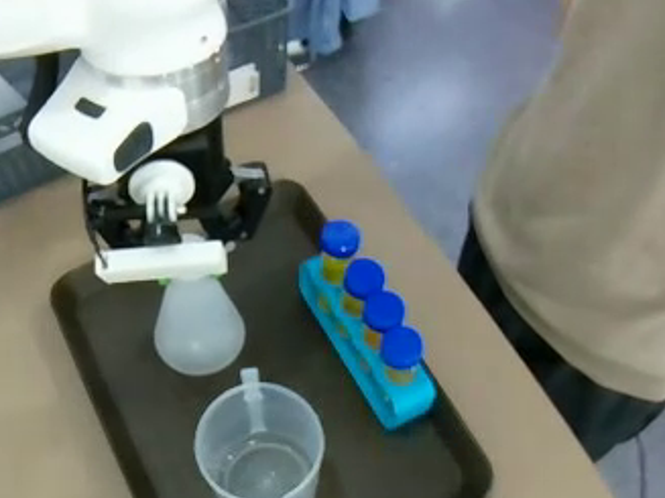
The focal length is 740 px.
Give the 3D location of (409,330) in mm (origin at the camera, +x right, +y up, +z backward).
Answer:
(61, -63, -580)

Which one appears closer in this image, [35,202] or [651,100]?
[651,100]

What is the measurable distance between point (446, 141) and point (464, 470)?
1.538m

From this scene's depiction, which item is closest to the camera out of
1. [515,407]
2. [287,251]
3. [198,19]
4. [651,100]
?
[198,19]

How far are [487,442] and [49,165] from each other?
55.6cm

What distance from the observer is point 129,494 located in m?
0.615

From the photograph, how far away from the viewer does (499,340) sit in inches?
27.99

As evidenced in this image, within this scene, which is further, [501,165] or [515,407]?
[501,165]

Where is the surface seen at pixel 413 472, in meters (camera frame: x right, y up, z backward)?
(0.075, -0.195, -0.631)

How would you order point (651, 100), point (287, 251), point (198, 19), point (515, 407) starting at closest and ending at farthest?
point (198, 19)
point (651, 100)
point (515, 407)
point (287, 251)

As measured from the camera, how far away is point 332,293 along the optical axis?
0.663 metres

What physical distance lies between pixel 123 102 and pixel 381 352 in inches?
11.17

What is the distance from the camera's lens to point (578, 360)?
754 mm

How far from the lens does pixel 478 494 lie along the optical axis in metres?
0.599

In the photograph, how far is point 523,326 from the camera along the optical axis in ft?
2.741

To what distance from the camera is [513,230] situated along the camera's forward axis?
77.6 cm

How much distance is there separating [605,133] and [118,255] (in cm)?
41.7

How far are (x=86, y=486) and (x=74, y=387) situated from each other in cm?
10.4

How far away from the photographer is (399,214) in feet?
2.602

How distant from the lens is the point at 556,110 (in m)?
0.669

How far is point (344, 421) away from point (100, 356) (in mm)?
244

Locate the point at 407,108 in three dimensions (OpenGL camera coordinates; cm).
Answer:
(22.3, 41.1, -213.9)

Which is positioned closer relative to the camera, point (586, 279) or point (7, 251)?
point (586, 279)
